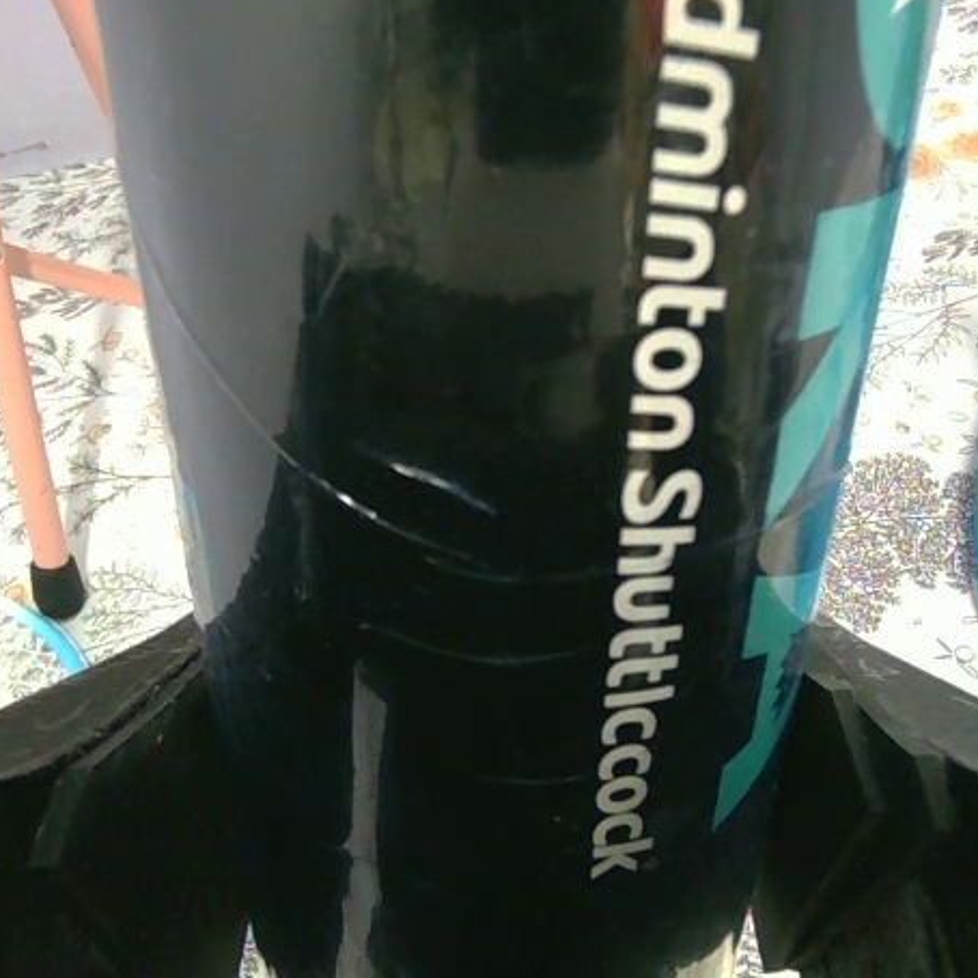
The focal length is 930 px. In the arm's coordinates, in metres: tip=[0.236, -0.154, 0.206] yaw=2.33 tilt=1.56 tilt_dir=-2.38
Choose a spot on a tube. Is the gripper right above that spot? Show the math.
Tube: pixel (515, 169)
Where the gripper would land: (589, 898)
Error right in the picture ≈ 0.013 m, after correcting for the viewing angle (in raw pixels, the point is left of the landing spot)
Error up in the picture ≈ -0.030 m, after correcting for the viewing angle (in raw pixels, the point is above the landing spot)
Picture right, in the arm's axes = (cos(yaw), sin(yaw)) = (cos(2.33), sin(2.33)) = (-0.688, 0.725)
Picture up, in the arm's axes = (-sin(yaw), cos(yaw)) = (-0.725, -0.688)
Move = error right * picture right + error up * picture up = 0.013 * (-0.688, 0.725) + (-0.030) * (-0.725, -0.688) = (0.013, 0.030) m
Target = tip + move = (0.236, -0.154) + (0.013, 0.030) = (0.249, -0.124) m
Length of the move = sqrt(0.013^2 + 0.030^2) = 0.033 m
Lined up (within 0.02 m)? 0.033 >= 0.02, so no
